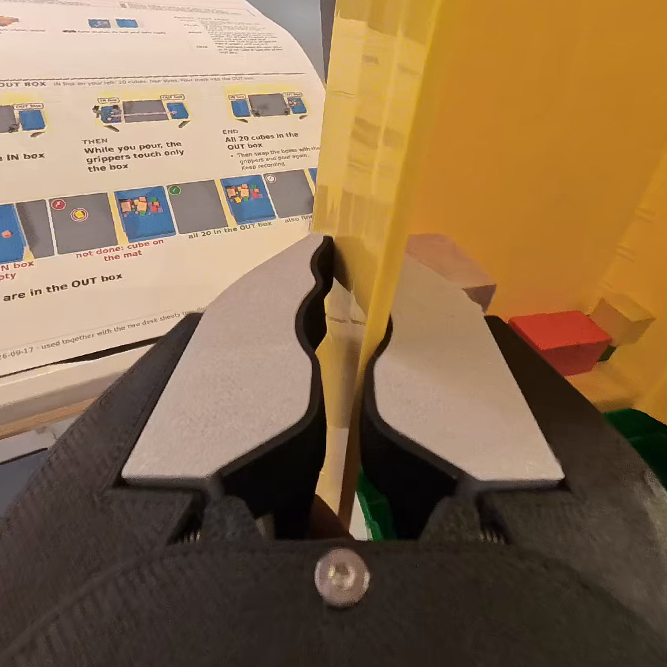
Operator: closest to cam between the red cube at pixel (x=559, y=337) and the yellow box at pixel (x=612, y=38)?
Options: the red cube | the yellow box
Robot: the yellow box
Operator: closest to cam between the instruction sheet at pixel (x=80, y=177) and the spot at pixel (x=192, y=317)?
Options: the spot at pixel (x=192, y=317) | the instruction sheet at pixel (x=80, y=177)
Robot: the spot at pixel (x=192, y=317)
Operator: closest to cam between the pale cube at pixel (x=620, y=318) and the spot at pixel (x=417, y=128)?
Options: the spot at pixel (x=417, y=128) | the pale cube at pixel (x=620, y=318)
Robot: the spot at pixel (x=417, y=128)
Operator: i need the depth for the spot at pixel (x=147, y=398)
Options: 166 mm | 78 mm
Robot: 78 mm
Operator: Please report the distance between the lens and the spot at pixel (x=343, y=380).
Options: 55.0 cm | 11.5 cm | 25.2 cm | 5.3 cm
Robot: 11.5 cm
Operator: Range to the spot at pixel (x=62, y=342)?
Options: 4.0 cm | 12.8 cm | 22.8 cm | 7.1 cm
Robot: 22.8 cm
